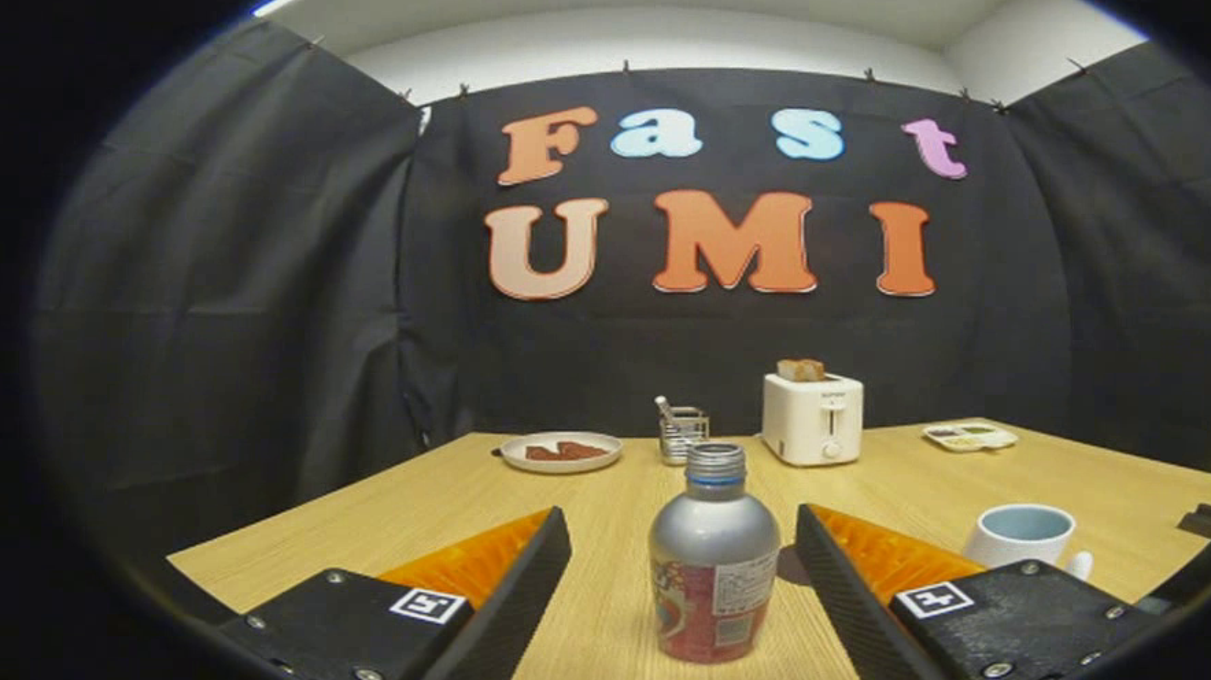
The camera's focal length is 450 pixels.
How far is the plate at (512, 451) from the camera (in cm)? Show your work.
Actual size ≈ 18.8 cm
Opposite edges: (499, 452), (620, 452)
Apparent size = 620 − 499 = 121 px
Distance = focal length × actual size / apparent size = 450 × 18.8 / 121 = 69.9 cm
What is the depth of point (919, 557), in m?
0.092
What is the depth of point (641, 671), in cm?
19.2
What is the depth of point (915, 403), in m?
0.804
